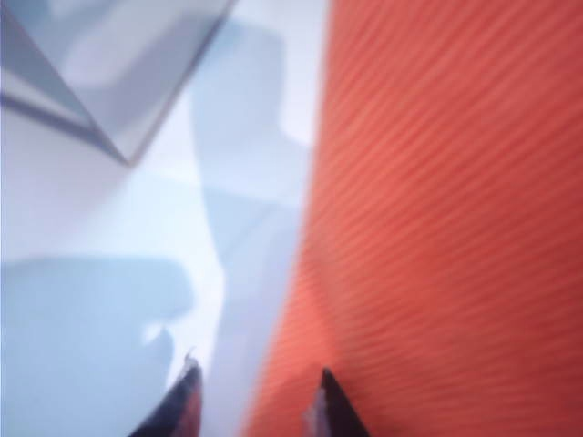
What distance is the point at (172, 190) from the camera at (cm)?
The point at (172, 190) sits about 20.1cm away.

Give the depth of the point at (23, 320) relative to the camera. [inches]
6.6in from the camera.

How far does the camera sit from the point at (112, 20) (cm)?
It's about 14.3cm away.

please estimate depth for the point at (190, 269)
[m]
Close to 0.192m.

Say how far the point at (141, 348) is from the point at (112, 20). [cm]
The distance is about 12.8cm.

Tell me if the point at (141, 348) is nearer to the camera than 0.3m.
yes

